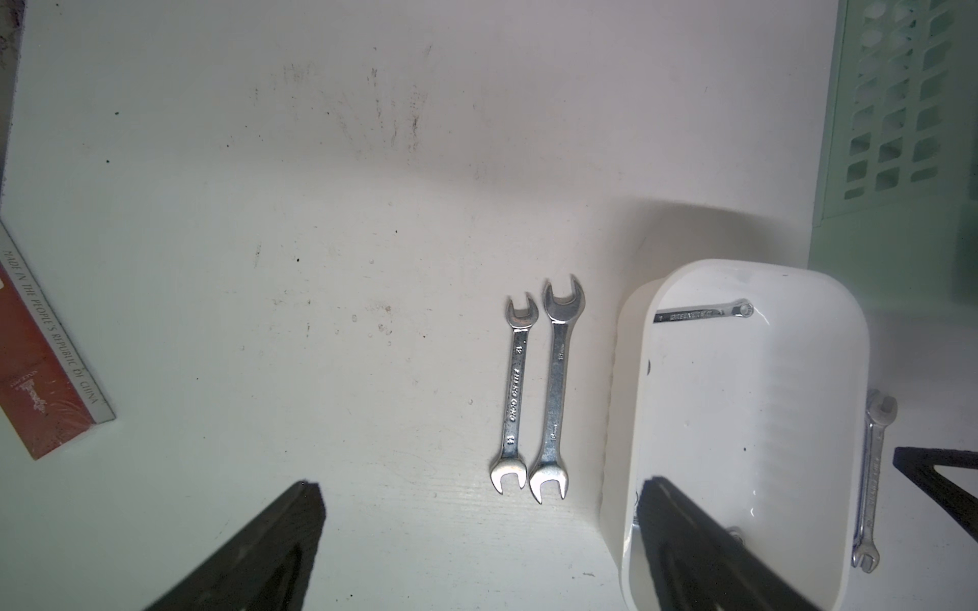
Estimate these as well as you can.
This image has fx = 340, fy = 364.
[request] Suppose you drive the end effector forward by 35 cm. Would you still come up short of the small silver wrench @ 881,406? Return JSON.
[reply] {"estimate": false}
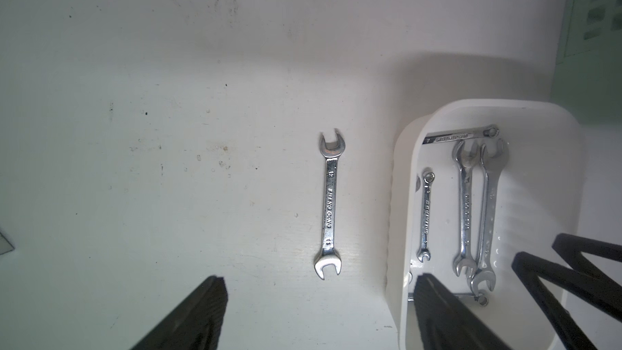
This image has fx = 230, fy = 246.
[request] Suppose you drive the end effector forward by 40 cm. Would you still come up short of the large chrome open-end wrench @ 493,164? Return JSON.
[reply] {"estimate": false}
